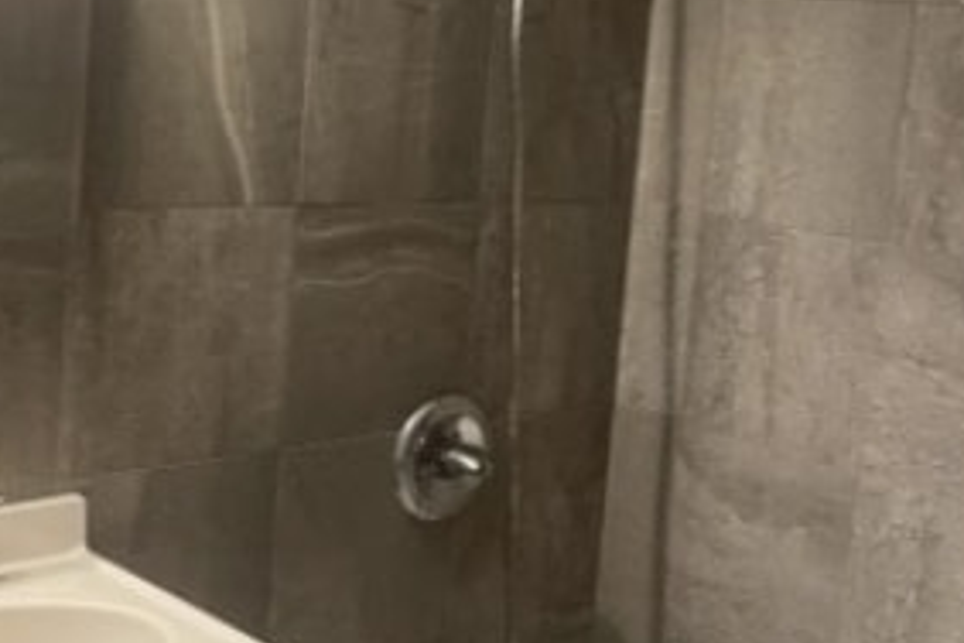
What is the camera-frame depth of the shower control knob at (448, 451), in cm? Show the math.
Edge pixels: (442, 396), (442, 522)
Actual span across the view ≈ 17.3 cm
Span in the image = 522 - 396 = 126 px
Focal length ≈ 1570 px
Distance from the camera = focal length · actual span / span in the image = 1570 · 17.3 / 126 = 215.6 cm
